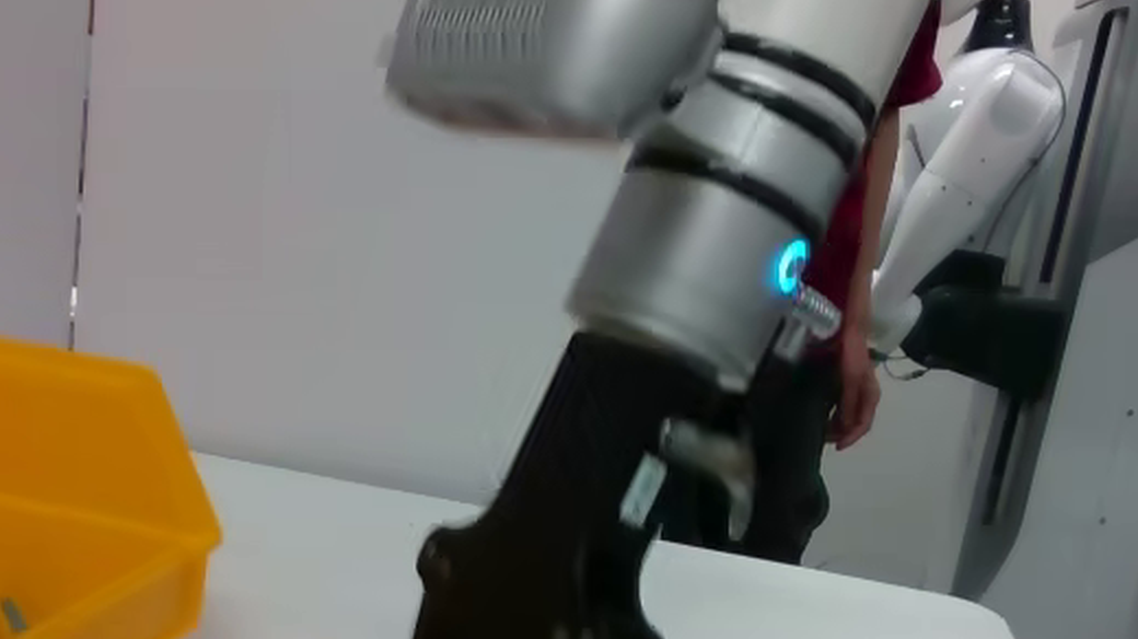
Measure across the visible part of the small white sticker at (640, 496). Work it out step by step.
Actual size: about 1.9 cm
Opposite edges: (628, 524), (657, 461)
Apparent size = sqrt((657 - 628)^2 + (524 - 461)^2) = 69 px
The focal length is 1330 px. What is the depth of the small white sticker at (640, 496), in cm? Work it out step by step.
Distance from the camera = focal length * actual size / apparent size = 1330 * 1.9 / 69 = 36.6 cm
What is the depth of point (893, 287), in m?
1.879
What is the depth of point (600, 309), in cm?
36.0
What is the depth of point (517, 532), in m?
0.363
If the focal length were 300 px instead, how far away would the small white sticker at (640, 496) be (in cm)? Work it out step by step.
Distance from the camera = focal length * actual size / apparent size = 300 * 1.9 / 69 = 8.3 cm
